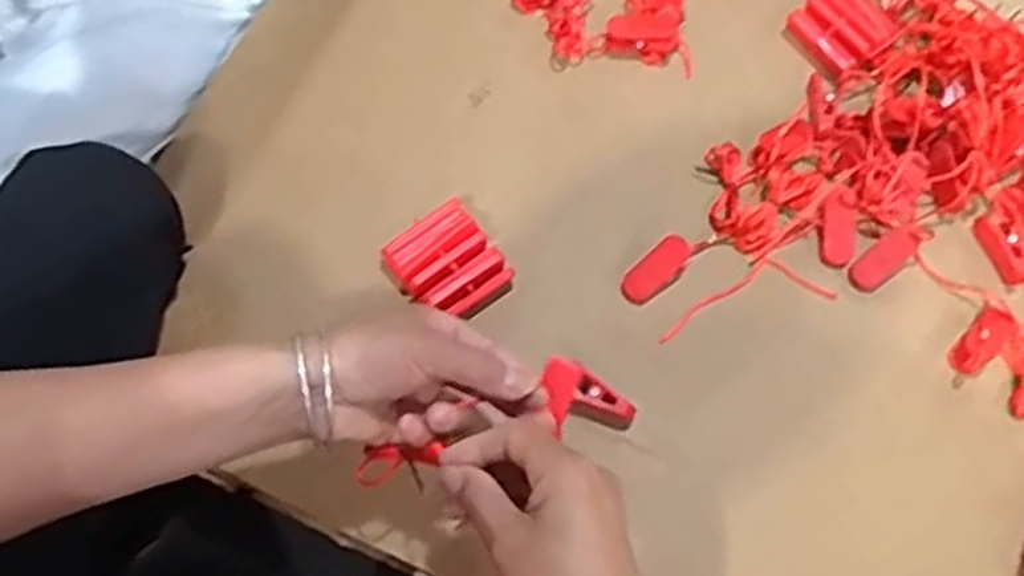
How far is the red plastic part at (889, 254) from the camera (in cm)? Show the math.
Endpoints: (854, 287), (915, 227)
Physical size ~ 5.5 cm
Size in the image = sqrt((915 - 854)**2 + (287 - 227)**2) = 86 px
Focal length ~ 960 px
Distance from the camera = focal length * physical size / size in the image = 960 * 5.5 / 86 = 61.4 cm
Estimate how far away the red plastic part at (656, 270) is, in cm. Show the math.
Endpoints: (625, 299), (688, 242)
Physical size ~ 5.3 cm
Size in the image = sqrt((688 - 625)**2 + (299 - 242)**2) = 85 px
Distance from the camera = focal length * physical size / size in the image = 960 * 5.3 / 85 = 59.9 cm
